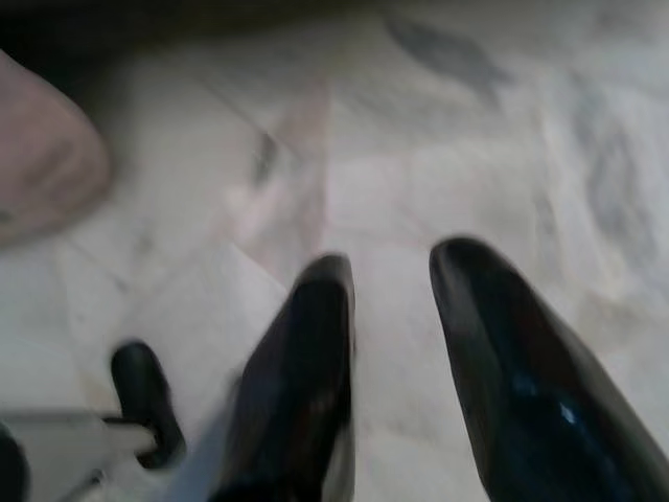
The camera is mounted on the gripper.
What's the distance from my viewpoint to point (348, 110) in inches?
26.8

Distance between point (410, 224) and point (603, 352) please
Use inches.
14.2

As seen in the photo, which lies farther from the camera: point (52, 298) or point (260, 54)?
point (260, 54)

